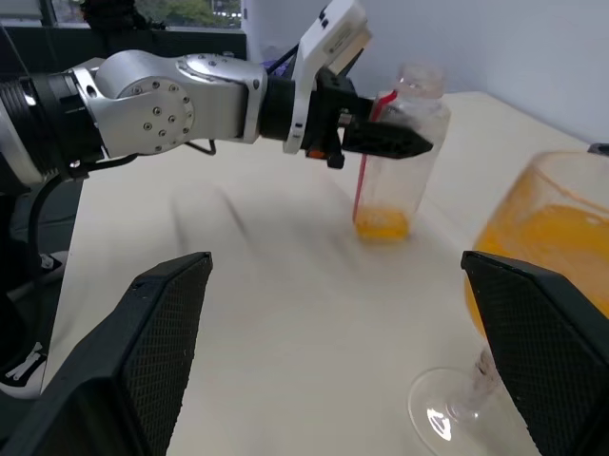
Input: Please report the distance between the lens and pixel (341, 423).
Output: 9.1 in
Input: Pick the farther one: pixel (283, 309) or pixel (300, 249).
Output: Pixel (300, 249)
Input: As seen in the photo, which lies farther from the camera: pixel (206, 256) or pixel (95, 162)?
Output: Pixel (95, 162)
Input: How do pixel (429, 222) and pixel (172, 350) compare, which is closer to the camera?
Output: Pixel (172, 350)
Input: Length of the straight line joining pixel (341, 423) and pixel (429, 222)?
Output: 9.4 in
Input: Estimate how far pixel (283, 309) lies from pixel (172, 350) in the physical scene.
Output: 9.0 in
